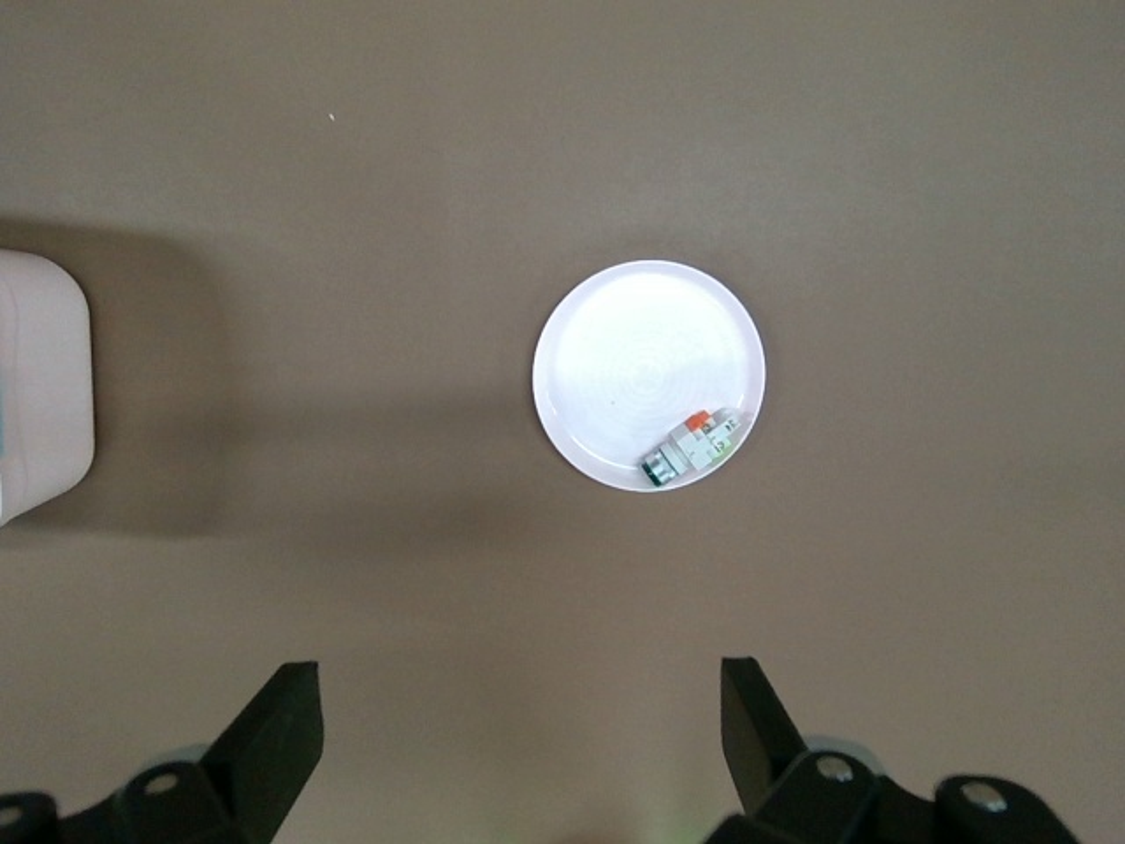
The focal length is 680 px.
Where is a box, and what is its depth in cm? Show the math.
Location: (39, 389)
Edges: (48, 261), (48, 500)
Size in pixels = 500 - 261 = 239 px
Real size ≈ 18.3 cm
Distance = focal length · real size / size in pixels = 680 · 18.3 / 239 = 52.1 cm
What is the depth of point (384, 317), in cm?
55.2
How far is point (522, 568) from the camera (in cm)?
59.0
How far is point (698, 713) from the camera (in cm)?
61.2
